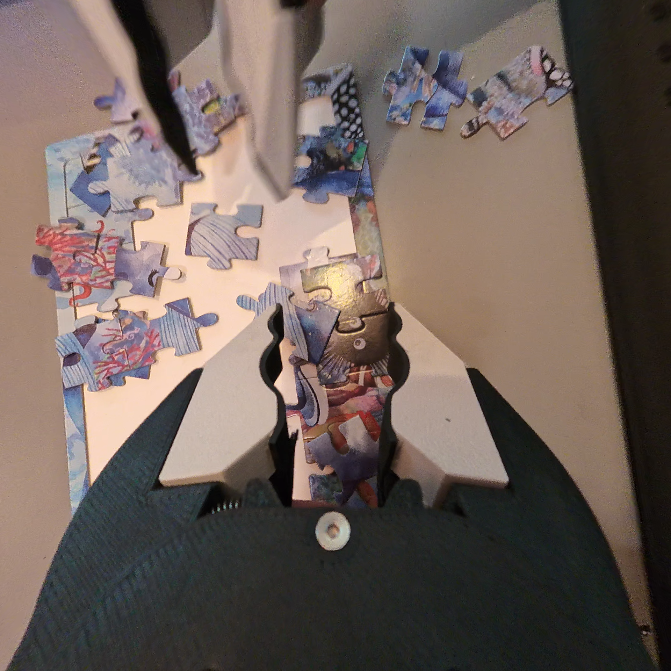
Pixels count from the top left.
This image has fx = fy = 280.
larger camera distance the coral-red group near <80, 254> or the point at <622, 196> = the coral-red group near <80, 254>
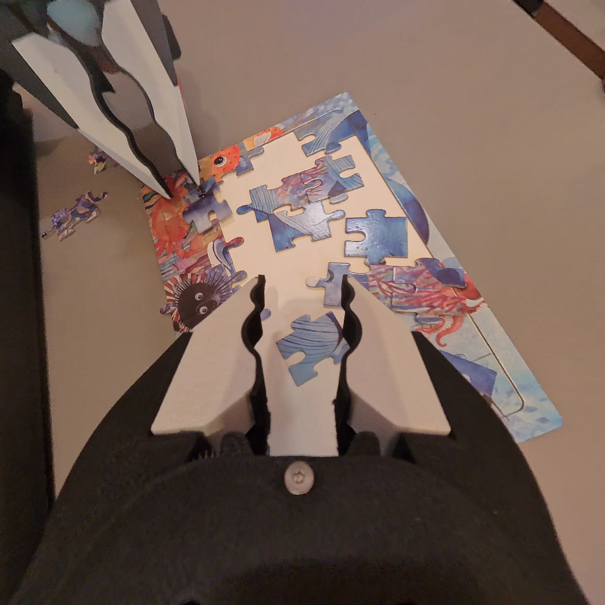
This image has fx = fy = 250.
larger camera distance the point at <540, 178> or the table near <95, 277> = the table near <95, 277>
